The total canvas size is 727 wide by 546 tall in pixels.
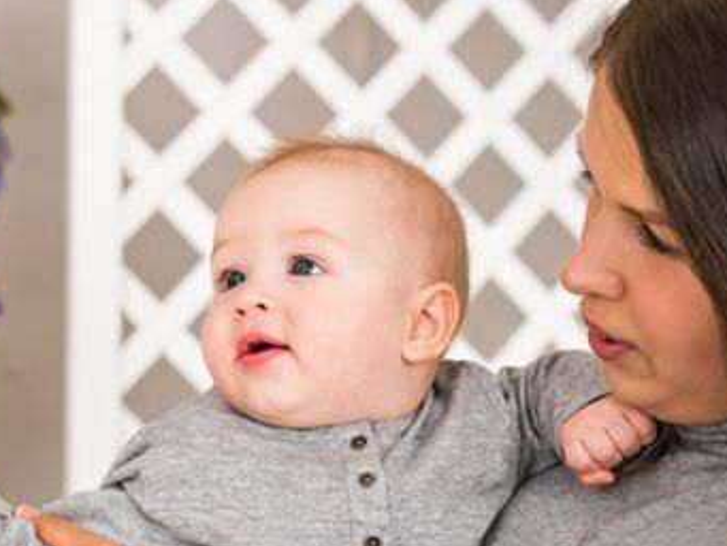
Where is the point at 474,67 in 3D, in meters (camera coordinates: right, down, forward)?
(0.20, -0.36, 3.08)

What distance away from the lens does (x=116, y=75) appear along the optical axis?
2.33 metres

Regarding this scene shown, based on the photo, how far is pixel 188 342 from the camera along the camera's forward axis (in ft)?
7.99

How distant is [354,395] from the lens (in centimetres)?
128

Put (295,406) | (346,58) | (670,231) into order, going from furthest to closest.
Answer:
1. (346,58)
2. (295,406)
3. (670,231)

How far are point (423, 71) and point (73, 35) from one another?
1.64ft

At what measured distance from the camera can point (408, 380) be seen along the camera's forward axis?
1.31 metres

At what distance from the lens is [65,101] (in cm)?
276

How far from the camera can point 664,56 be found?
1072 mm

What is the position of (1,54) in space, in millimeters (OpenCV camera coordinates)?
(-545, -328, 2649)

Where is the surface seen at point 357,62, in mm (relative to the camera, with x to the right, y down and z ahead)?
(-12, -384, 3203)

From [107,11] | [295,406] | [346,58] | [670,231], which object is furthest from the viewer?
[346,58]

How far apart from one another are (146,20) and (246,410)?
1.19m

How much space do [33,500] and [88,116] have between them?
2.34ft

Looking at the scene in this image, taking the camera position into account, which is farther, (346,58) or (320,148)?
(346,58)

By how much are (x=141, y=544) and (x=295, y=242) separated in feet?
0.81

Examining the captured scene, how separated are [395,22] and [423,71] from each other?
0.27ft

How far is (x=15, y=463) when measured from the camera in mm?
2727

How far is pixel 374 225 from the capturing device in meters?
1.32

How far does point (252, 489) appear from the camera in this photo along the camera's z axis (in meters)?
1.22

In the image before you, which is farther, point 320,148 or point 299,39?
point 299,39

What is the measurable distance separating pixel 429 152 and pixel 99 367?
919mm

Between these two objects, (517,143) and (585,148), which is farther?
(517,143)
